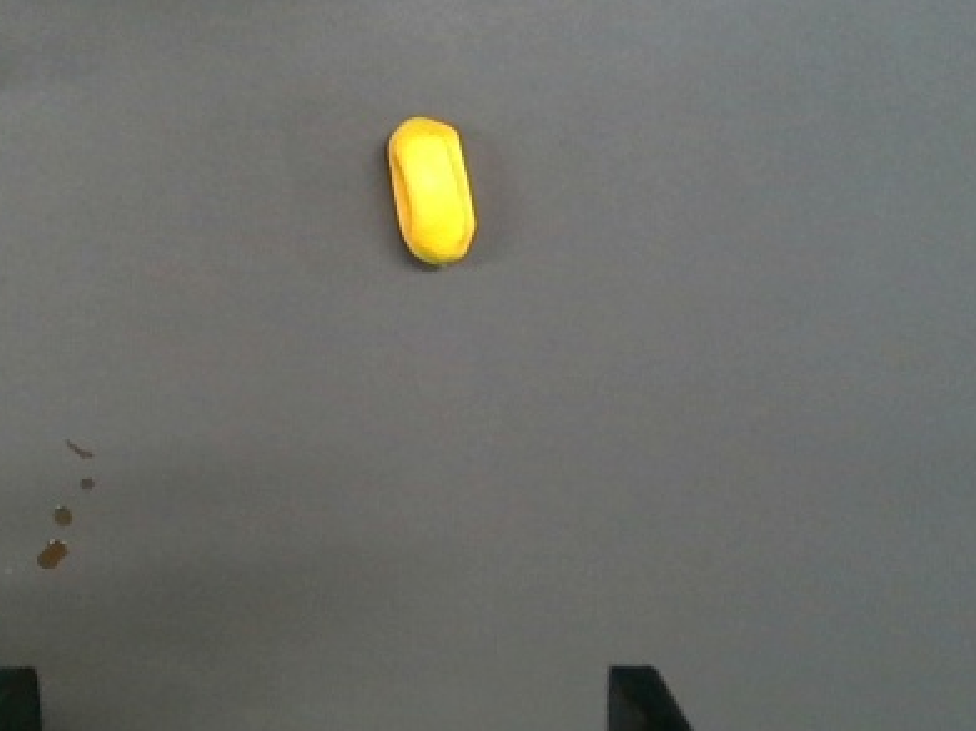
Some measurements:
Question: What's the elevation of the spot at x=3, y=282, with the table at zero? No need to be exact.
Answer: ~0 inches

